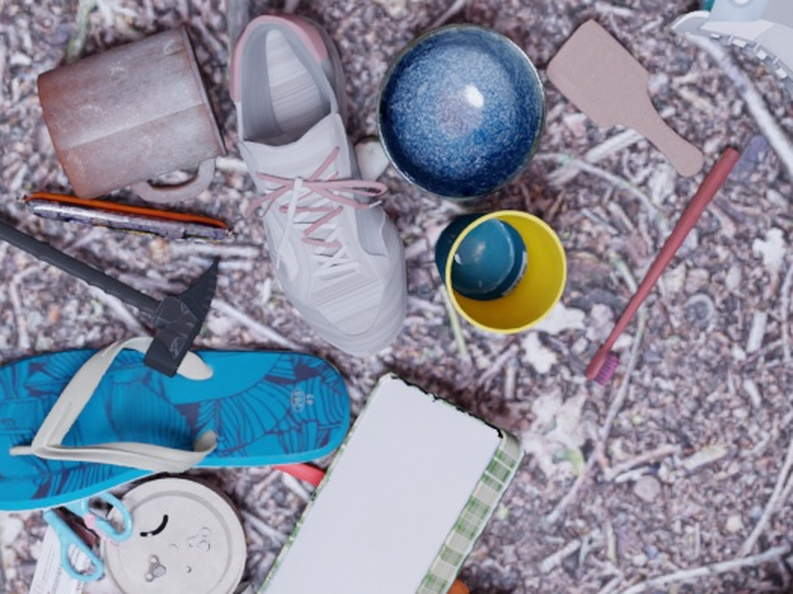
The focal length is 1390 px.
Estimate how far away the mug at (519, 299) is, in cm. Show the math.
Edge pixels: (438, 268), (567, 268)
Physical size across the view ~ 8.7 cm
Size in the image = 567 - 438 = 129 px
Depth = focal length * physical size / size in the image = 1390 * 8.7 / 129 = 93.7 cm
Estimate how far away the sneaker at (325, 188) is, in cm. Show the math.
Edge pixels: (269, 16), (366, 356)
Physical size across the view ~ 23.1 cm
Size in the image = sqrt((366 - 269)**2 + (356 - 16)**2) = 354 px
Depth = focal length * physical size / size in the image = 1390 * 23.1 / 354 = 90.7 cm
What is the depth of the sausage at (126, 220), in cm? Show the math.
Edge pixels: (24, 203), (231, 232)
Physical size across the view ~ 14.5 cm
Size in the image = sqrt((231 - 24)**2 + (232 - 203)**2) = 209 px
Depth = focal length * physical size / size in the image = 1390 * 14.5 / 209 = 96.4 cm
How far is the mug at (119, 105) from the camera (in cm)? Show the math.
Edge pixels: (113, 48), (164, 202)
Physical size across the view ~ 10.9 cm
Size in the image = sqrt((164 - 113)**2 + (202 - 48)**2) = 162 px
Depth = focal length * physical size / size in the image = 1390 * 10.9 / 162 = 93.5 cm
